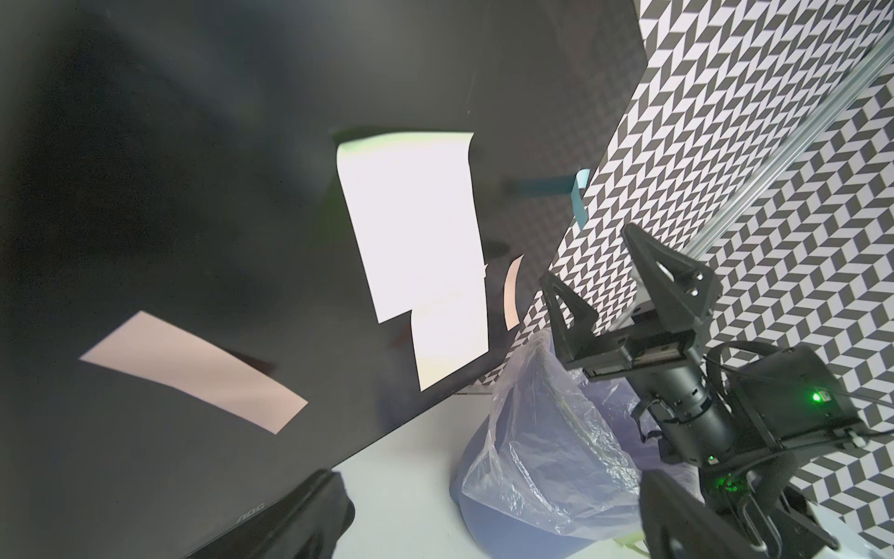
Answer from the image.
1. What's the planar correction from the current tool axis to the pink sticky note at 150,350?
You'd move 10.6 centimeters left and 2.4 centimeters up.
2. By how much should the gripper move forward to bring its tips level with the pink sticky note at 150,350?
Looks like 2.4 centimeters.
